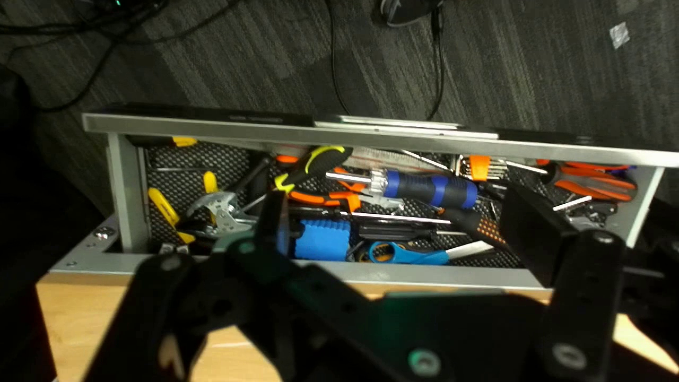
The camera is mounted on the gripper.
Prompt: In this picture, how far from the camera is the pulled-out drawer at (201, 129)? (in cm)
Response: roughly 44.2 centimeters

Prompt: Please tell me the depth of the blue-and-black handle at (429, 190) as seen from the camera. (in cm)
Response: roughly 49.9 centimeters

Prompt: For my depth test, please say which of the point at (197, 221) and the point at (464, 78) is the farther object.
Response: the point at (464, 78)

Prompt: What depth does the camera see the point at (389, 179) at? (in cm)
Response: roughly 50.3 centimeters

